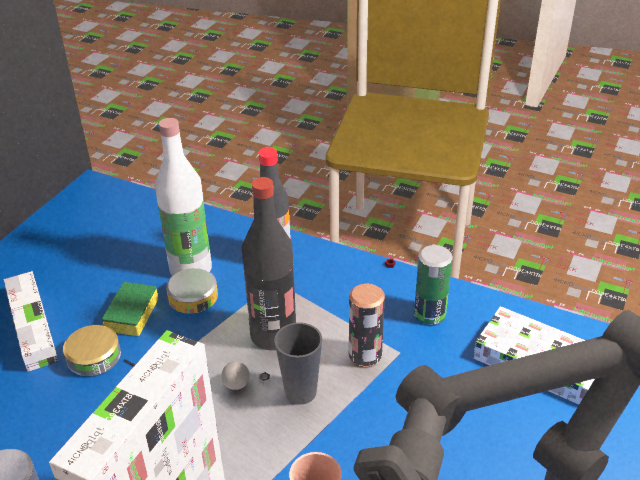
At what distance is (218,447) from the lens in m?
1.084

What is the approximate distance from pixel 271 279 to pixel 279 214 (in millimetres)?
203

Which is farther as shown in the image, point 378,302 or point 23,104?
point 23,104

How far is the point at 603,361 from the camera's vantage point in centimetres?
90.4

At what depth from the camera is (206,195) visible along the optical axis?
304.1cm

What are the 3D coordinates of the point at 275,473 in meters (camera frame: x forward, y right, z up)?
(1.149, -0.062, -0.324)

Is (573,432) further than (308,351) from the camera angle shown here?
No

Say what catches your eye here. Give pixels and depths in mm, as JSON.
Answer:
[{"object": "bottle", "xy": [181, 205], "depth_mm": 1359}, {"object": "sponge", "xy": [130, 308], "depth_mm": 1368}]

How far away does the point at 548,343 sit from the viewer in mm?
1279

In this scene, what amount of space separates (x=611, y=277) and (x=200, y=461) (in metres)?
1.953

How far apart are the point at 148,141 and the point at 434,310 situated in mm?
2232

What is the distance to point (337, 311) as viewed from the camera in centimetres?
139.8

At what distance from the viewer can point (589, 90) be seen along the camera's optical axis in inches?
141.52

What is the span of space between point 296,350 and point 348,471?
0.639 feet

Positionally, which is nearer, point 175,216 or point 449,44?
point 175,216

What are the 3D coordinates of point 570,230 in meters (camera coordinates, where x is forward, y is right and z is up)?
(2.849, 0.861, 0.033)

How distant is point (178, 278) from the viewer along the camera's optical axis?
4.648ft

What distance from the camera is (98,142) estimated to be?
10.935 feet
